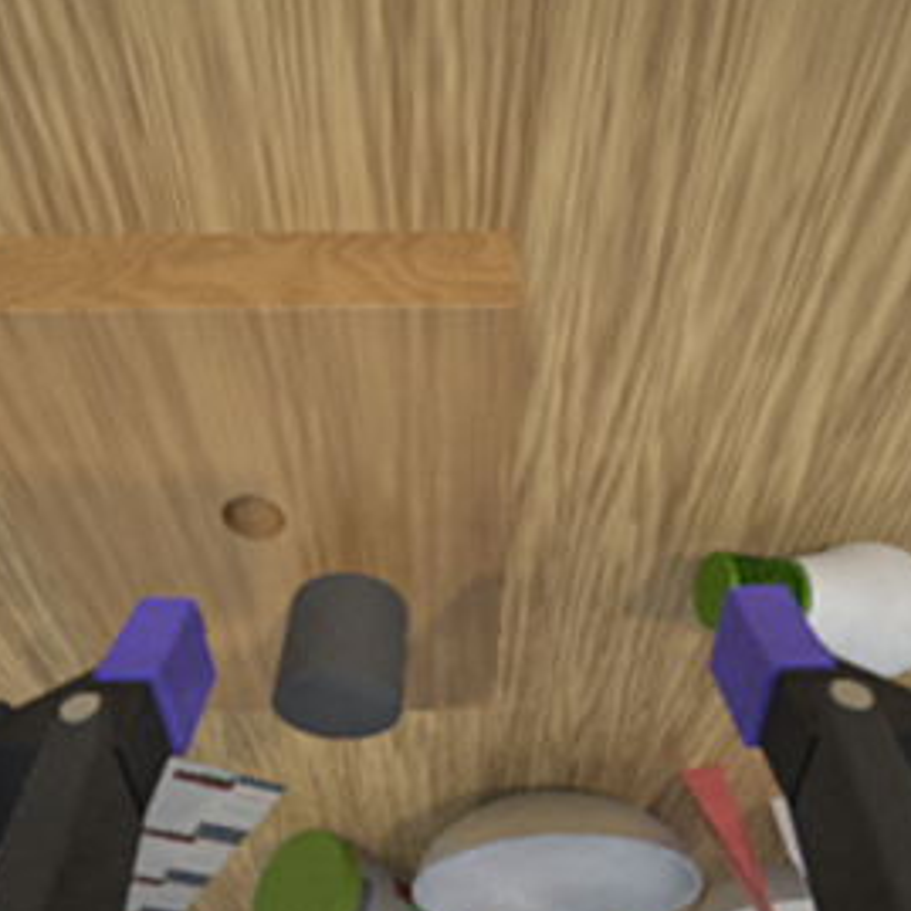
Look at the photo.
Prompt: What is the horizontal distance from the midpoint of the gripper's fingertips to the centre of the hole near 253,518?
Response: approximately 6.1 centimetres

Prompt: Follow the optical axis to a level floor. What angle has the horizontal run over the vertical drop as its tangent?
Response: approximately 38 deg

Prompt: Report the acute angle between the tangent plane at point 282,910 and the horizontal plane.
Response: approximately 90 deg

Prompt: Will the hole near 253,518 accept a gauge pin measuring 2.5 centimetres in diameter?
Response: no

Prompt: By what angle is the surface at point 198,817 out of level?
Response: approximately 0 deg

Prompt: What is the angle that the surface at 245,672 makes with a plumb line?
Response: approximately 90 deg

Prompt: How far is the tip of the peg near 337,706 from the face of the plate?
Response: approximately 3.2 centimetres

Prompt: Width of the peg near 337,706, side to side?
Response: approximately 3.4 centimetres

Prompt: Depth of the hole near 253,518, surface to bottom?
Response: approximately 0.6 centimetres

